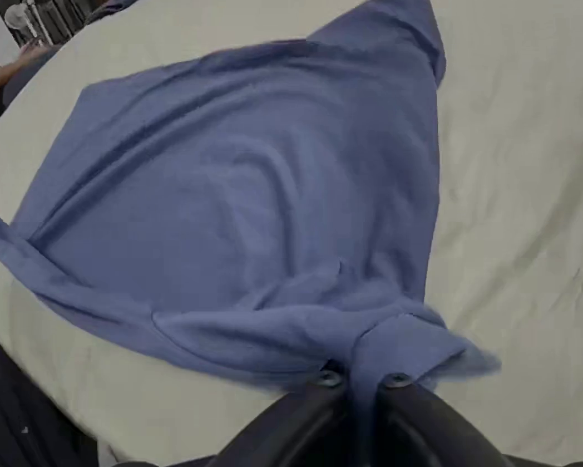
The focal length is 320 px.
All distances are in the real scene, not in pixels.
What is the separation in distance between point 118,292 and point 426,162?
12.37 inches

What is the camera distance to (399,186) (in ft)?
0.834

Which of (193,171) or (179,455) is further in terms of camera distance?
(193,171)

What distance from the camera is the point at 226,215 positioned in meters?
0.288

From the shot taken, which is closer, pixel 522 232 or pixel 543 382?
pixel 543 382

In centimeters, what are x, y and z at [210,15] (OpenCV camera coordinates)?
(-19.5, -45.1, 56.2)

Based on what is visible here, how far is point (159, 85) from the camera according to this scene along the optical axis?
0.428 meters

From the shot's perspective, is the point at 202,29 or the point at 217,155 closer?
the point at 217,155

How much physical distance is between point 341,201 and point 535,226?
0.552 ft

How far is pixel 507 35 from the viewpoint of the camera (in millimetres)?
327

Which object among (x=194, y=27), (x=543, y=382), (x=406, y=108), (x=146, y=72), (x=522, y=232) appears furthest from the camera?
(x=194, y=27)

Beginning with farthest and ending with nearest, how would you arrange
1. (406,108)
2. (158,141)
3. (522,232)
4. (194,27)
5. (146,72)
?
(194,27), (146,72), (158,141), (406,108), (522,232)

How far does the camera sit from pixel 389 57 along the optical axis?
0.308m

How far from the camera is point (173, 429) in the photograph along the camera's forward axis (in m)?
0.220

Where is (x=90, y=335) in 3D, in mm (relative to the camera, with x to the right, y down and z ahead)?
(-210, 102, 278)

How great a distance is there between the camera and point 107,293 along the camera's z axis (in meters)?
0.287

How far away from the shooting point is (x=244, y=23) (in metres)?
0.498

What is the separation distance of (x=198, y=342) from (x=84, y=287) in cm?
16.6

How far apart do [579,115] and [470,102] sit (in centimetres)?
13.8

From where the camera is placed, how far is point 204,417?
22.0cm

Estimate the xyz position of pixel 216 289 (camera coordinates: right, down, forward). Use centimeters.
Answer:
(-6.3, 4.6, 25.7)

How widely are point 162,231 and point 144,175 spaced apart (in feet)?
0.295

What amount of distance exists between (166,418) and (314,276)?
0.571ft
